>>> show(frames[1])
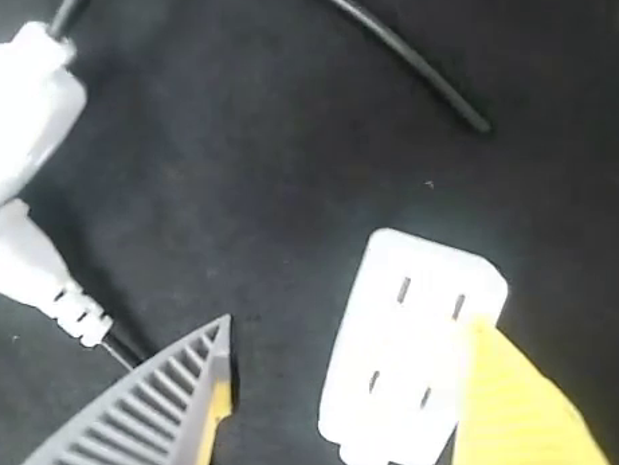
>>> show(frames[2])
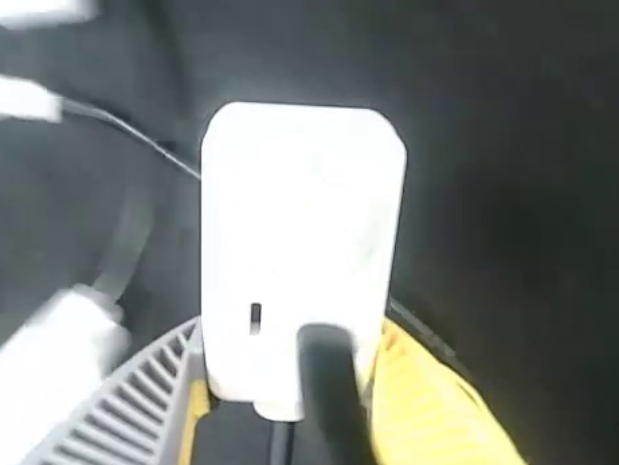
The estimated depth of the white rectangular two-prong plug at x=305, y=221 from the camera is 9.4 cm.
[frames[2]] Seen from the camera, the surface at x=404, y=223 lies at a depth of 16.6 cm.
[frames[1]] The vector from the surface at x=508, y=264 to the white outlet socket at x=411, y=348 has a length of 3.4 cm.
